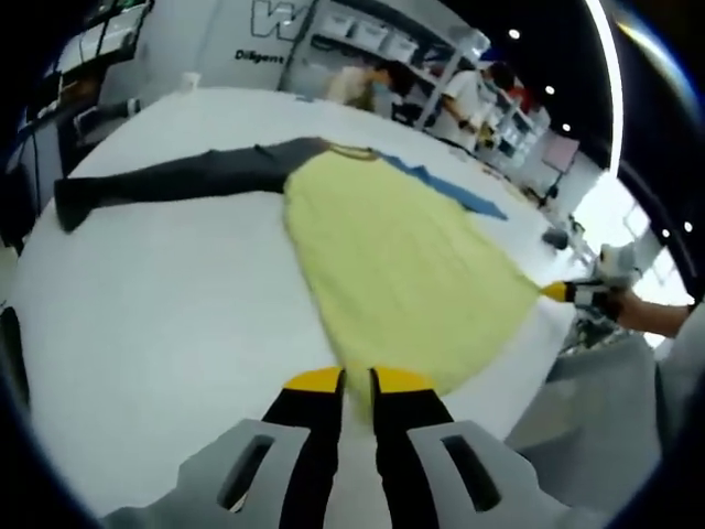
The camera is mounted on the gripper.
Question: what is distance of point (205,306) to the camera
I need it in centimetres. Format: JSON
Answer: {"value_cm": 13.6}

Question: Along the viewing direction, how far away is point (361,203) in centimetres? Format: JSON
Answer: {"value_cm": 29.3}

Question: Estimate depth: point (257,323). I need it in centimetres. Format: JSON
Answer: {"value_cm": 14.5}

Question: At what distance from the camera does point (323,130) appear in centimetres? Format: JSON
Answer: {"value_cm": 49.8}

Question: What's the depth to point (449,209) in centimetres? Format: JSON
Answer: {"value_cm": 40.9}

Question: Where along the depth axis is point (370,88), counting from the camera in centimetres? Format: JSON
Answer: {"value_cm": 114.7}

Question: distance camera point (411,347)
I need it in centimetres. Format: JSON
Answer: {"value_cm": 17.5}

